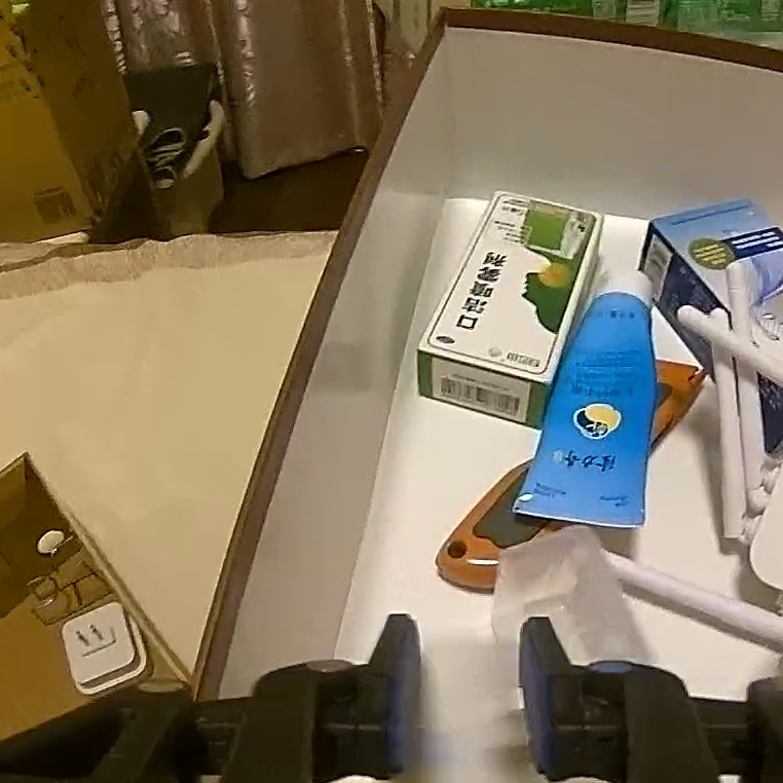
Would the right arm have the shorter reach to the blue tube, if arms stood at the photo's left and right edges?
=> yes
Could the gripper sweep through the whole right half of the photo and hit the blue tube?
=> yes
